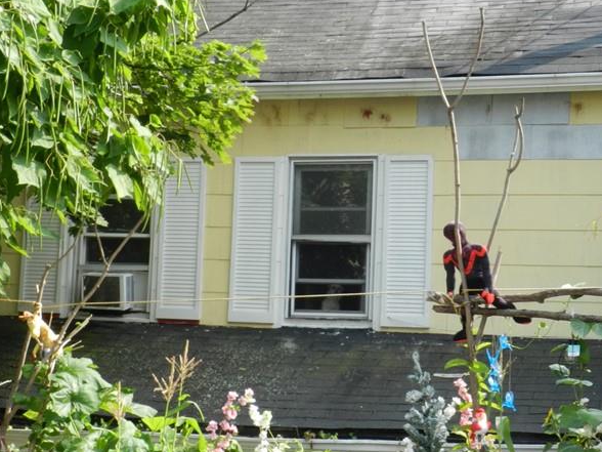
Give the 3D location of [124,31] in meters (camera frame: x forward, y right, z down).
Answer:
(6.32, -0.99, -1.09)

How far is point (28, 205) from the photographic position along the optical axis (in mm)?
10116

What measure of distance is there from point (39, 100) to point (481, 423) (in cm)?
279

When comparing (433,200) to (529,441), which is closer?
(529,441)

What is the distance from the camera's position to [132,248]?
35.0ft

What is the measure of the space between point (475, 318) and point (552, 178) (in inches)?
83.3

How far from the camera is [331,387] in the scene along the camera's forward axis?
8.88 metres

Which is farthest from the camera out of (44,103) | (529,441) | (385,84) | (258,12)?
(258,12)

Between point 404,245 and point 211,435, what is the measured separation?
3.96 meters

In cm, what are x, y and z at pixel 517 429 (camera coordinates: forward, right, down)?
(801, 155, 145)

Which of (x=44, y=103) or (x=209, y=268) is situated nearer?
(x=44, y=103)

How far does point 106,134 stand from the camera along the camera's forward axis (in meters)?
6.87

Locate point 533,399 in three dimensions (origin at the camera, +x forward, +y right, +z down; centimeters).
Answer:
(836, 174, 129)

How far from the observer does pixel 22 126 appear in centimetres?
581

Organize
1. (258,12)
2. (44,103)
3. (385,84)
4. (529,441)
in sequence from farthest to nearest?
(258,12) > (385,84) > (529,441) > (44,103)

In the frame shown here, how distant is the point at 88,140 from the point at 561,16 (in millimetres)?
4742

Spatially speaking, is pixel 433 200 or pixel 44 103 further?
pixel 433 200

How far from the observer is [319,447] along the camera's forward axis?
8360mm

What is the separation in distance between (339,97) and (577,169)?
7.01 feet

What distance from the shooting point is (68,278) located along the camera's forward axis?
10568mm

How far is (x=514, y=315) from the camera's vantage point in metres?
6.08

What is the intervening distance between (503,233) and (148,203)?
10.7 feet

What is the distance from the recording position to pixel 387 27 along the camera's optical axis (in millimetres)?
10531
